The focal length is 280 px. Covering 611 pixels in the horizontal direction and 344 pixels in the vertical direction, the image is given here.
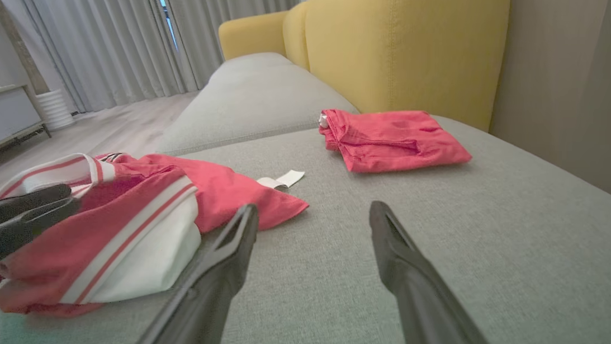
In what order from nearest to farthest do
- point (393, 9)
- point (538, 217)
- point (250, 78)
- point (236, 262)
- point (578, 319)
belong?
1. point (236, 262)
2. point (578, 319)
3. point (538, 217)
4. point (393, 9)
5. point (250, 78)

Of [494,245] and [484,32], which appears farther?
[484,32]

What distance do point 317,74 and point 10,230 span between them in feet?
4.471

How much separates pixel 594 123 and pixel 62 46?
4.438m

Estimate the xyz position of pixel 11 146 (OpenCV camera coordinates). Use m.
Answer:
(-2.663, -0.232, 2.438)

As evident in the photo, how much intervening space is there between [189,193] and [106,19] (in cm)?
397.4

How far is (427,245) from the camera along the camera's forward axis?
22.9 cm

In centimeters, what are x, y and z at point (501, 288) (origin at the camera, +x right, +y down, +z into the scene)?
(14.3, 8.5, 19.1)

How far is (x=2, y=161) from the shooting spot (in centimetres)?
208.1

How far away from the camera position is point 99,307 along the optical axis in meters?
0.214

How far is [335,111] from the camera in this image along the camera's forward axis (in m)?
0.400

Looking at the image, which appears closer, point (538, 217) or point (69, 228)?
point (69, 228)

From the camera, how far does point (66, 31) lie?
3.099 meters

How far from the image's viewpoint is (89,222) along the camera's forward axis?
8.13 inches

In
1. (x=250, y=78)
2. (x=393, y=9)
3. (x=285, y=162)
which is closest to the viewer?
(x=285, y=162)

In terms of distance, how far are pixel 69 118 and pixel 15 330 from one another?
3507 mm

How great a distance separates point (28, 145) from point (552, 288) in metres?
3.490

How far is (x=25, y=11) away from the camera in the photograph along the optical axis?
9.584 feet

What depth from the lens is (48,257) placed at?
7.72 inches

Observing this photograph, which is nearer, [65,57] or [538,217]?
[538,217]

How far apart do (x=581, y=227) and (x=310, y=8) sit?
4.867ft

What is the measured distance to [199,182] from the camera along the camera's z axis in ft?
0.910

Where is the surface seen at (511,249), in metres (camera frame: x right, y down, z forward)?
(0.169, 0.064, 0.217)
